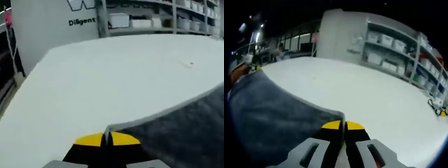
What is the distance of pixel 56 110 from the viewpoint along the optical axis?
17.5 centimetres

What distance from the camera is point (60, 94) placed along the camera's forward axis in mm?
216

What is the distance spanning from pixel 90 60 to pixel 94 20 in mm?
2137

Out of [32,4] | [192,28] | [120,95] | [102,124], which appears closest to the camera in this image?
[102,124]

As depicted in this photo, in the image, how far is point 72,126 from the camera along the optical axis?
146mm

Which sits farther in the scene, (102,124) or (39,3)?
(39,3)

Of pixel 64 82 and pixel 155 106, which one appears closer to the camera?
pixel 155 106

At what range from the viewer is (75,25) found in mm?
2043

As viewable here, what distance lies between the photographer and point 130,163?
6.4 centimetres

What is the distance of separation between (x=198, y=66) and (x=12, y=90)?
7.600 feet

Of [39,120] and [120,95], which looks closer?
[39,120]

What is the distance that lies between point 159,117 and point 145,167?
3.71 inches

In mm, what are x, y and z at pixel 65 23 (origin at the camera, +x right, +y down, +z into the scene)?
(-883, -1161, 1963)

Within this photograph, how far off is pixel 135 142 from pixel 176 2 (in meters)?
3.29

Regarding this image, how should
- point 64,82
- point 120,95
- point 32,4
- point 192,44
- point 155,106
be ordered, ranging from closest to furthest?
point 155,106 → point 120,95 → point 64,82 → point 192,44 → point 32,4

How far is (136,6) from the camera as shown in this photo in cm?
223.9

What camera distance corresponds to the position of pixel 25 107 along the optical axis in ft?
0.59

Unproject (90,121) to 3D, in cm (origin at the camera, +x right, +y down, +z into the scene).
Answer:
(-2.9, 5.1, 15.4)

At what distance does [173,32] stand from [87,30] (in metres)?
1.80

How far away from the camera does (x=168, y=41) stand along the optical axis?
1.993 feet

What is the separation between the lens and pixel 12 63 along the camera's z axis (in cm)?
158.2

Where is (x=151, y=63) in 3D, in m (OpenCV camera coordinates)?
(0.109, -0.056, 0.317)

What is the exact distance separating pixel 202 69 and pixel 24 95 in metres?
0.46
